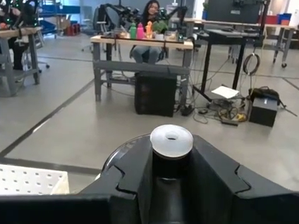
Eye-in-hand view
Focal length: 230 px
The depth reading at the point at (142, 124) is 8.6 ft.
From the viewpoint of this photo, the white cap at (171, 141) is 0.3 ft away.
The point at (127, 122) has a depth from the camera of 8.6 ft.
